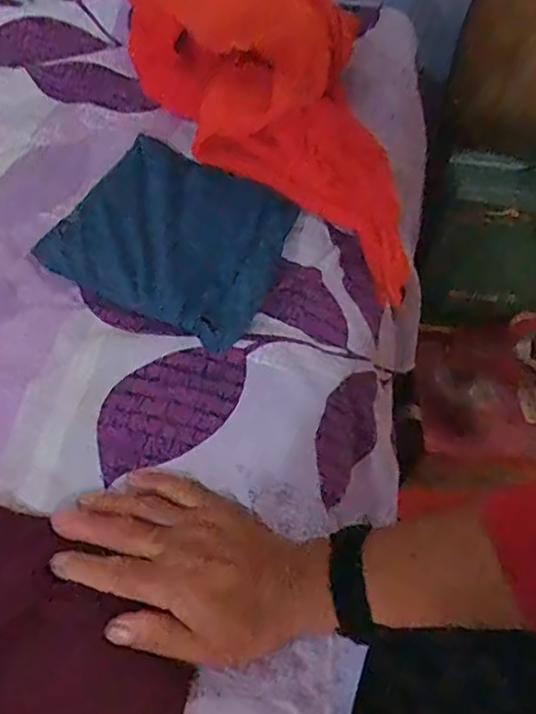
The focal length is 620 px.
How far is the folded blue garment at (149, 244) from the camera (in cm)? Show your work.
Endpoints: (44, 234), (250, 326)
Real span: about 19.5 cm
Span in the image = sqrt((250 - 44)^2 + (326 - 234)^2) = 226 px
Distance from the camera = focal length * real span / span in the image = 620 * 19.5 / 226 = 53.5 cm
